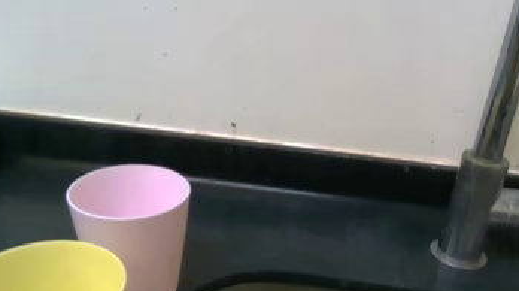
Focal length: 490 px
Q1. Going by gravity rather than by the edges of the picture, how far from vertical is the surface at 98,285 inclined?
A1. ~12°

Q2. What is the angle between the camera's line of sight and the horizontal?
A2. ~22°

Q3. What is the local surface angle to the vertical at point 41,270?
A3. ~14°

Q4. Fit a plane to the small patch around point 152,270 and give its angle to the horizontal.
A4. ~84°

